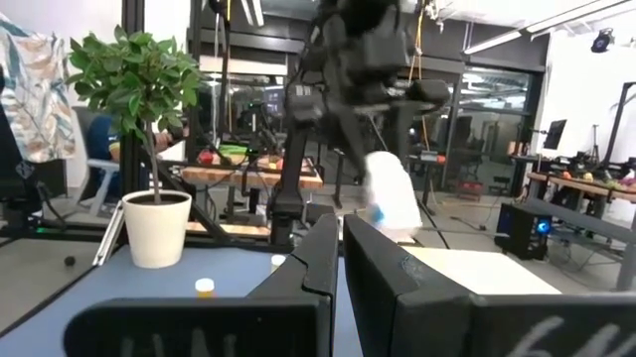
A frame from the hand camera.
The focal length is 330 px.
Operator: Which image direction, right or left, takes a centred tool toward the white cap located at (x=204, y=286)?
A: right
B: left
Robot: B
Operator: Suppose a person claims the white cap located at (x=204, y=286) is closer to the lens than the white bottle located at (x=392, y=203). Is that person right or wrong?
A: wrong
B: right
Robot: A
Operator: Seen from in front of a backlit sign showing this photo, does the white cap located at (x=204, y=286) appear to the right or left of the white bottle located at (x=392, y=203)?
A: left
B: right
Robot: A
Operator: With y measured downward from the top of the image, whose center has the higher y number, the white cap located at (x=204, y=286) or the white bottle located at (x=392, y=203)?
A: the white bottle
B: the white cap
Robot: B
